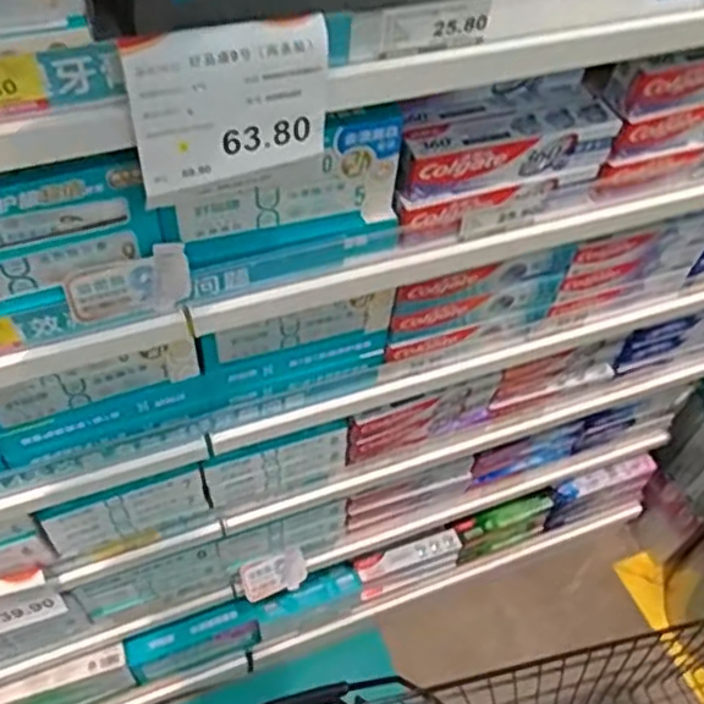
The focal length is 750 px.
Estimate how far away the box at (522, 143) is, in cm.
75.3
